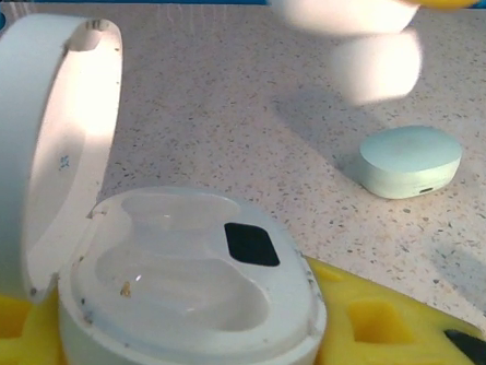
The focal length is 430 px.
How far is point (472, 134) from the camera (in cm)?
28.9
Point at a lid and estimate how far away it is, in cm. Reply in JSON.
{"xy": [47, 87], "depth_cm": 4.6}
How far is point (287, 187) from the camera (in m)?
0.27
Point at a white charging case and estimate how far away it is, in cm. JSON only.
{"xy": [188, 291], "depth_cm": 5.8}
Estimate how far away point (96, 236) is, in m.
0.07
